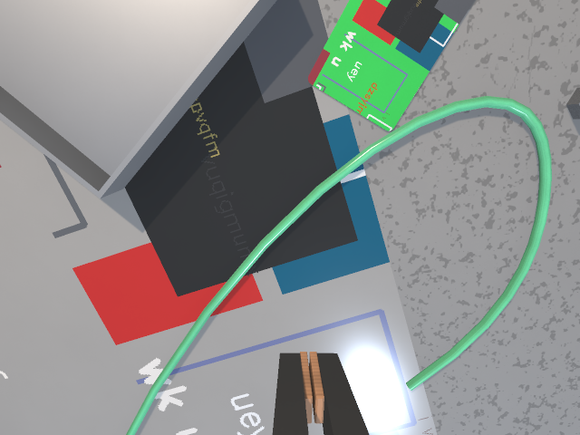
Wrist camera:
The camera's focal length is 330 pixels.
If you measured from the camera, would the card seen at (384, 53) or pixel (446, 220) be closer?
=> the card seen at (384, 53)
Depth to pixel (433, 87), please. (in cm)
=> 17.7 centimetres
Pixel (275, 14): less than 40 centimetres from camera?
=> yes
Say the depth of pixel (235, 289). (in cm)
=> 21.0 centimetres
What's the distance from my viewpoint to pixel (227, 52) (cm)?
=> 16.1 centimetres
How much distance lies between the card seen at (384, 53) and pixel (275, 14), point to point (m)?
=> 0.059 metres
